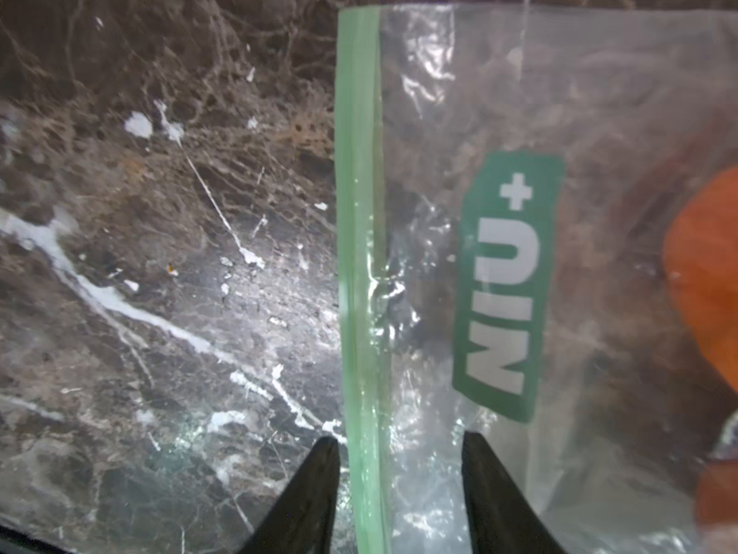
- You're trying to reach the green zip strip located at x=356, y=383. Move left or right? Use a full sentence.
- From the hand's current position, the green zip strip is to the left.
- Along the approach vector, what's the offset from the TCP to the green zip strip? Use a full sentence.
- The forward distance from the fingertips along the approach axis to the green zip strip is 34 millimetres.
